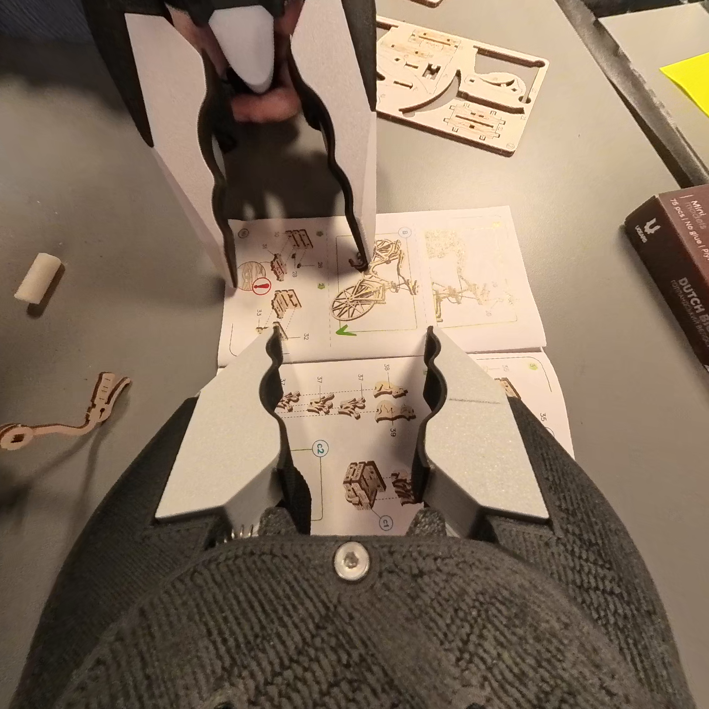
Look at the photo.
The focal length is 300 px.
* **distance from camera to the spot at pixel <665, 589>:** 12.0 cm
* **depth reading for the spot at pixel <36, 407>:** 14.5 cm
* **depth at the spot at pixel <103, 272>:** 16.7 cm
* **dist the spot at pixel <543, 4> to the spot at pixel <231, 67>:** 25.1 cm
